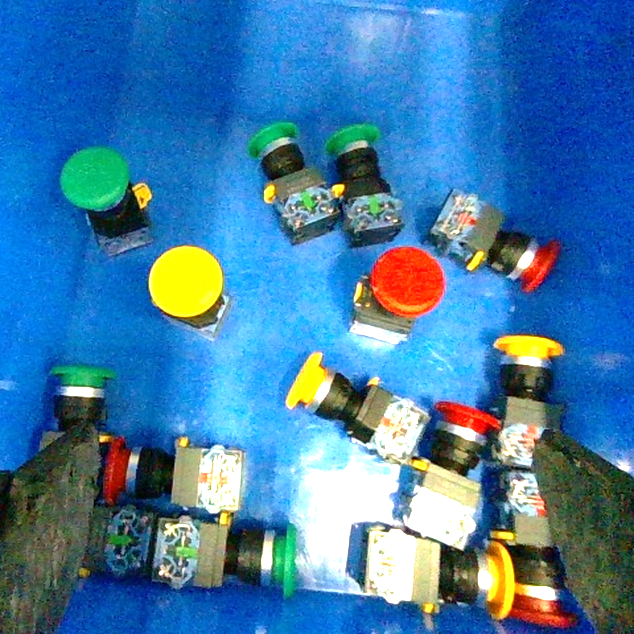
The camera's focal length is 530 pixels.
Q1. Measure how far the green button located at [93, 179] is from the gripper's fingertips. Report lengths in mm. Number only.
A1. 232

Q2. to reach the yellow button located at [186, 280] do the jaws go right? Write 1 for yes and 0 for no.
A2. 0

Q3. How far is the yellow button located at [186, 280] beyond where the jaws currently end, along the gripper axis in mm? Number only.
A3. 169

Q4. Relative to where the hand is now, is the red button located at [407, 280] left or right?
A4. right

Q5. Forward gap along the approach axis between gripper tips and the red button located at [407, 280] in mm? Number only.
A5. 172

